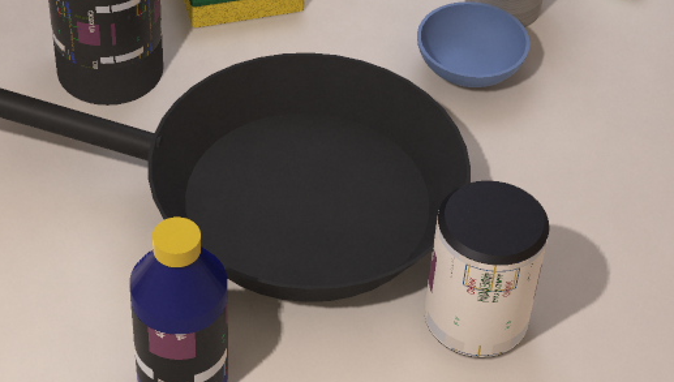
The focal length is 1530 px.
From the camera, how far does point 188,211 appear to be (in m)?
1.150

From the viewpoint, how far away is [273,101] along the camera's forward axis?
1219 mm

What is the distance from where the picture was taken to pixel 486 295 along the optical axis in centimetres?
102.1

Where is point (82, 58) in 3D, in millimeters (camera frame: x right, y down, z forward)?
(-200, -104, 1192)

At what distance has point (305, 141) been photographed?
120.5cm

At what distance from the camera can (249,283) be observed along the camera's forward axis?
3.525ft

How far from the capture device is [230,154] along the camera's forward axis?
3.910ft

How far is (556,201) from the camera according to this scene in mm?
1180

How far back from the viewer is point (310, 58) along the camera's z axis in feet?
3.980

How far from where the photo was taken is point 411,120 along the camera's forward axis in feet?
3.929
